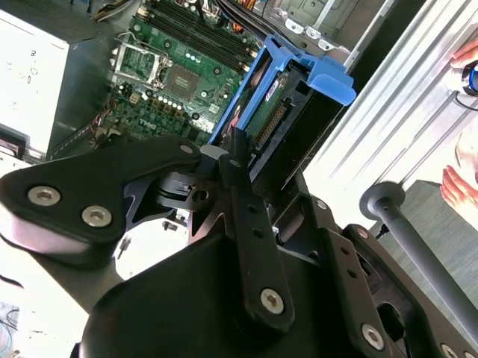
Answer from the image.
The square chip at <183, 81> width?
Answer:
Roughly 4.1 cm
